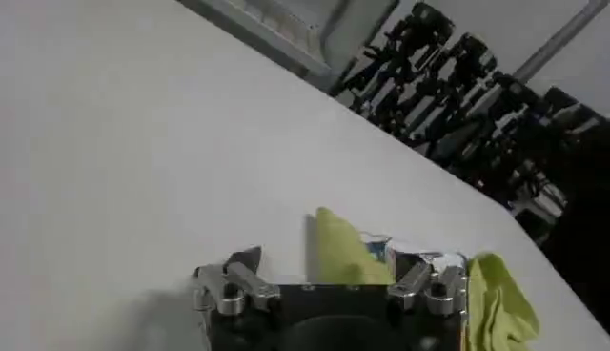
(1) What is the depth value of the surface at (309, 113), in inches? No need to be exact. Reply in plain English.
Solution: Relative to the camera, the surface at (309, 113) sits at a depth of 19 in.
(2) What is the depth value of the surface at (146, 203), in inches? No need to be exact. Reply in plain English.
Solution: Relative to the camera, the surface at (146, 203) sits at a depth of 8 in.
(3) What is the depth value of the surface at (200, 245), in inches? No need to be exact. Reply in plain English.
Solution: Relative to the camera, the surface at (200, 245) sits at a depth of 8 in.
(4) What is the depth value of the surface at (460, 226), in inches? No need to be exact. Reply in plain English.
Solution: Relative to the camera, the surface at (460, 226) sits at a depth of 21 in.
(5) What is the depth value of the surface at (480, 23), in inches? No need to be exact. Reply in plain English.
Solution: Relative to the camera, the surface at (480, 23) sits at a depth of 60 in.
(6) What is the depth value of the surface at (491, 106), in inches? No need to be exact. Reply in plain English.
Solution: Relative to the camera, the surface at (491, 106) sits at a depth of 54 in.
